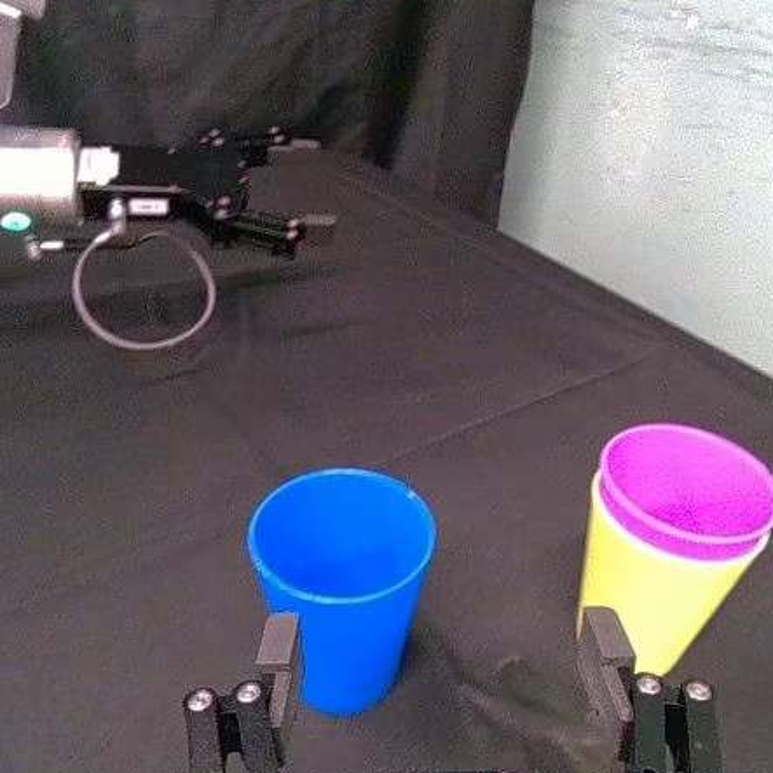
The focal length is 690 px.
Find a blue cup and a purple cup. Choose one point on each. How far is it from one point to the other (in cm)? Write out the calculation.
Blue cup: at (342, 540), depth ≈ 27.9 cm
Purple cup: at (683, 487), depth ≈ 28.2 cm
Offset in the image plane ≈ 14.1 cm
Depth offset = 28.2 - 27.9 = 0.3 cm
Total distance = sqrt(offset in the image plane^2 + depth offset^2) = sqrt(14.1^2 + 0.3^2) = 14.1 cm
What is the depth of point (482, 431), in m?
0.424
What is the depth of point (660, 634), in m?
0.263
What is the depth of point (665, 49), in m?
0.770
